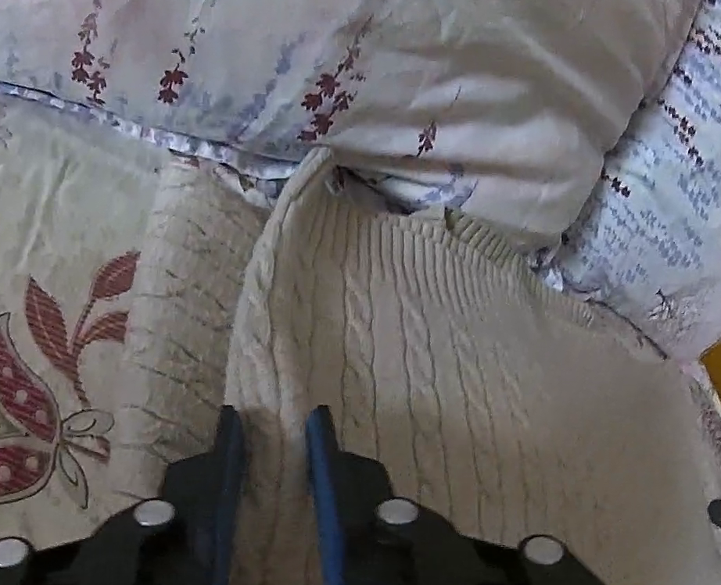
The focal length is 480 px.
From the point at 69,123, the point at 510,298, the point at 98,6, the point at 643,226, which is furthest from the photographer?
the point at 643,226

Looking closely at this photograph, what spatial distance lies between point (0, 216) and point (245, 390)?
0.11 m

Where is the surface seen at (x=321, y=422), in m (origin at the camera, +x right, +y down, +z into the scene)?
(-0.009, 0.032, 0.115)

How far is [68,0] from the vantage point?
0.13 meters

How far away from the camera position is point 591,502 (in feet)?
0.67

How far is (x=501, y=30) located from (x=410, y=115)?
61mm

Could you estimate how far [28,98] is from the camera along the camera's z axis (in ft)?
0.58

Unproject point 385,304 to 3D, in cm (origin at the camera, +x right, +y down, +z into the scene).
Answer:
(1.0, 0.5, 19.6)

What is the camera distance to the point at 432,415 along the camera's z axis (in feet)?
0.56

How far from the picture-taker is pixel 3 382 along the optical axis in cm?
10.8

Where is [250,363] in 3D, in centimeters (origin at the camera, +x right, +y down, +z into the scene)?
(-3.1, 2.1, 13.5)

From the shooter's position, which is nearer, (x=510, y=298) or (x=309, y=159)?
(x=309, y=159)

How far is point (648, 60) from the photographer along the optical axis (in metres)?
0.27

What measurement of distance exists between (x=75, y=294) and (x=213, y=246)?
0.05m

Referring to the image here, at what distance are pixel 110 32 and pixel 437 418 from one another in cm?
19.2

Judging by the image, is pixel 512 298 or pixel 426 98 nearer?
pixel 426 98

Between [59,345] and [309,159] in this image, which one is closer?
[59,345]

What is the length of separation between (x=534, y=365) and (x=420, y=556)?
0.19 m

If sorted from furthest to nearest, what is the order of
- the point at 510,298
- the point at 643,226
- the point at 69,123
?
1. the point at 643,226
2. the point at 510,298
3. the point at 69,123

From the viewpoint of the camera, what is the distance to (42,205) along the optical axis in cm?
15.2

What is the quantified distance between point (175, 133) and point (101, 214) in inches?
2.37

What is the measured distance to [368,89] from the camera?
195 millimetres

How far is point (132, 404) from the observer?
0.12 meters
